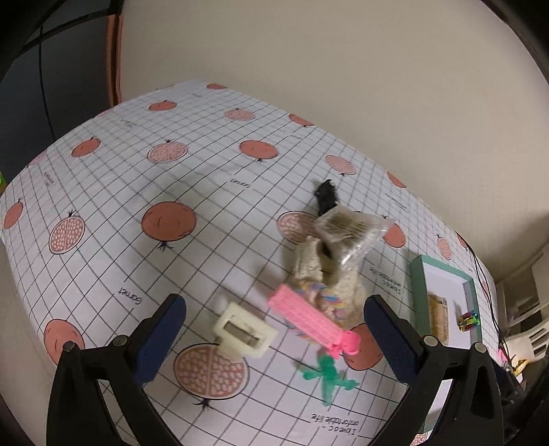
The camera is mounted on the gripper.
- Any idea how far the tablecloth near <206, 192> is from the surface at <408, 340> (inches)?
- 11.0 inches
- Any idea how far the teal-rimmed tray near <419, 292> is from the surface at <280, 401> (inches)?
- 10.1 inches
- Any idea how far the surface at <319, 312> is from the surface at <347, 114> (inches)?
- 19.1 inches
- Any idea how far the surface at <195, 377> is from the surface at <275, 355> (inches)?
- 3.3 inches
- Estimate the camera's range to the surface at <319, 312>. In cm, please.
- 19.1 centimeters
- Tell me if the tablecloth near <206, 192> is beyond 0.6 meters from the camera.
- no
